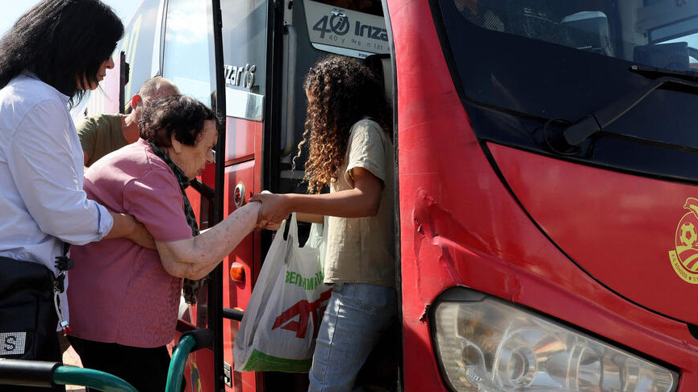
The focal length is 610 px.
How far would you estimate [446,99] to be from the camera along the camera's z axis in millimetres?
1600

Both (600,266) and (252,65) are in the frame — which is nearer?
(600,266)

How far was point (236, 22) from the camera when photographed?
278cm

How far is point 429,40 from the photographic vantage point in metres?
1.67

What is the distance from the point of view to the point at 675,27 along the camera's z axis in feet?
6.68

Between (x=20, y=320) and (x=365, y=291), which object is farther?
(x=365, y=291)

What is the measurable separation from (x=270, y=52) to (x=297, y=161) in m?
0.70

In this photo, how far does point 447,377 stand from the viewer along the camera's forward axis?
1.54 meters

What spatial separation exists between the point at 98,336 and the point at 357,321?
0.82 m

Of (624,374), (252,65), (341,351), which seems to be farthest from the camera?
(252,65)

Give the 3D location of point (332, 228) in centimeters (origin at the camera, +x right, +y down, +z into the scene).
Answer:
(-6, 11, 215)

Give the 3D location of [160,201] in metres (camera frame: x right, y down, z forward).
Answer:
(-0.59, 0.02, 1.90)

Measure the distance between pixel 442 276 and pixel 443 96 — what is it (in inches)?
18.4

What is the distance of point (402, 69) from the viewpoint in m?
1.72

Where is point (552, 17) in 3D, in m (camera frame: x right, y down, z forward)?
(0.62, -0.54, 1.86)

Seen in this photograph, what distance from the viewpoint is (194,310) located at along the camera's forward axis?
2.47 metres

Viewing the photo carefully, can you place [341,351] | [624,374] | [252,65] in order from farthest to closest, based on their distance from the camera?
[252,65], [341,351], [624,374]

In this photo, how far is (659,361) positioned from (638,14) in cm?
116

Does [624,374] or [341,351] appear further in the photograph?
[341,351]

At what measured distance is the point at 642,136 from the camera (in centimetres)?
159

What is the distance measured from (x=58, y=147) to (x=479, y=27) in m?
1.22

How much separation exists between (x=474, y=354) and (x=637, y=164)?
24.9 inches

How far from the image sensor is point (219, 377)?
213 cm
